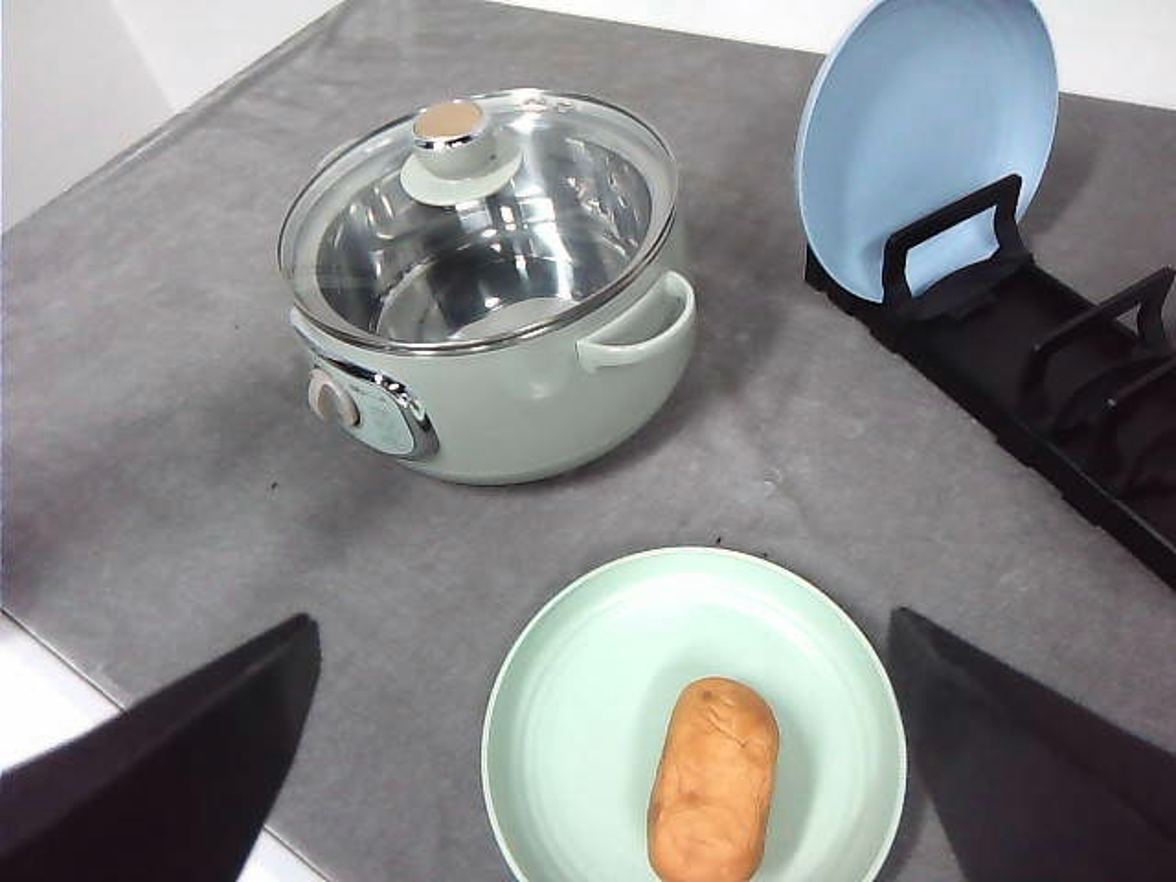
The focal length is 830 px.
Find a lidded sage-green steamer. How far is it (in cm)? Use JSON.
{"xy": [482, 296], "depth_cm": 58.2}
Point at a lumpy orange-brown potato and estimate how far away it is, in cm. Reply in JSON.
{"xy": [715, 778], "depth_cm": 35.8}
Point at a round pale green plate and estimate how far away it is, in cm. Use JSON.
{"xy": [572, 699], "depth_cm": 43.3}
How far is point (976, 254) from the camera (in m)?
0.568
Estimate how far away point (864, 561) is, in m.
0.467
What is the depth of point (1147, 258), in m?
0.580
